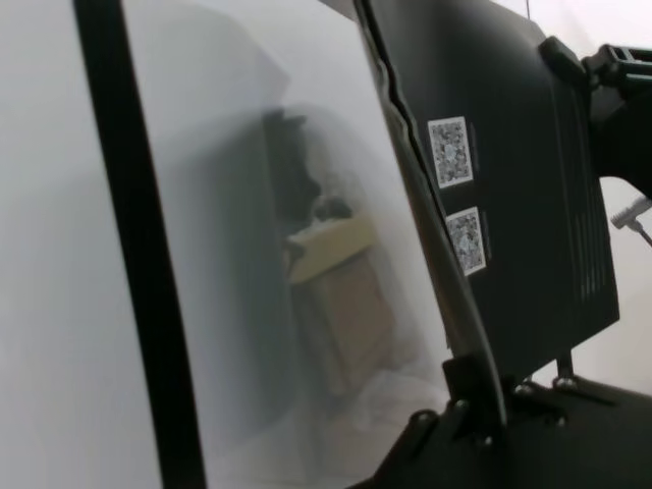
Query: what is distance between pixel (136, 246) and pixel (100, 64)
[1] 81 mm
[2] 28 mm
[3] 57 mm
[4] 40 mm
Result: [4]
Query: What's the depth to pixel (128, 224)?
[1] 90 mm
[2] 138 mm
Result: [2]
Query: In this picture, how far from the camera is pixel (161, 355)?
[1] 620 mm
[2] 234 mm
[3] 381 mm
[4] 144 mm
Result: [4]
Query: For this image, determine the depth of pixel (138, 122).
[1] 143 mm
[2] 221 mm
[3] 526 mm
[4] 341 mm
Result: [1]
